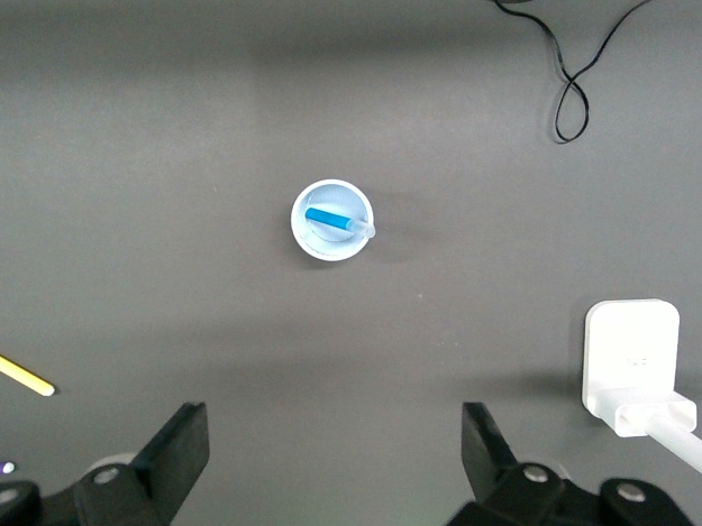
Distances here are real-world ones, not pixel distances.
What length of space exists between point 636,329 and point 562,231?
17.1cm

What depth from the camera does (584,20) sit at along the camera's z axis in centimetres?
53.2

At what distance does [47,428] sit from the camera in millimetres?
654

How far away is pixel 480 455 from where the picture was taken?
0.12m

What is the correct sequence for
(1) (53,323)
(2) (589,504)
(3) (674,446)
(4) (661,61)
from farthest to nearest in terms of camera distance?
(1) (53,323) → (4) (661,61) → (3) (674,446) → (2) (589,504)

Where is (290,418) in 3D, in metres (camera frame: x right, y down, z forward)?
(-0.089, 0.230, 0.639)

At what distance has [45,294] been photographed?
2.019 feet

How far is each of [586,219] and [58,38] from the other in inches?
28.50

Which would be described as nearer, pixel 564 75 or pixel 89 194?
pixel 564 75

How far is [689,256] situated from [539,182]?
232mm

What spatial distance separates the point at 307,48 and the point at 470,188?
0.901 ft

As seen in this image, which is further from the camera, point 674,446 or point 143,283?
point 143,283

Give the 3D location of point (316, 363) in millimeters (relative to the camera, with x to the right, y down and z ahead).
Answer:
(-50, 145, 622)

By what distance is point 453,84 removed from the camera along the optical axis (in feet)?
1.80

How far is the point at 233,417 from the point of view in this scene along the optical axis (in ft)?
2.10

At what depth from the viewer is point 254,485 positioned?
0.66 metres

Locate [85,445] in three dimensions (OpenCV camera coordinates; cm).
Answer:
(-40.4, 27.9, 65.8)

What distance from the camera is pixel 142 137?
22.53 inches

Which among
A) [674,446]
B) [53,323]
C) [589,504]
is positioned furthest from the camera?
[53,323]

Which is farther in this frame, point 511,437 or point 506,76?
point 511,437

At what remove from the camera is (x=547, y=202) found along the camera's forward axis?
1.877 feet

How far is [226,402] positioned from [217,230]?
0.25 meters

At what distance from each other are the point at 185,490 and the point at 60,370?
635 millimetres
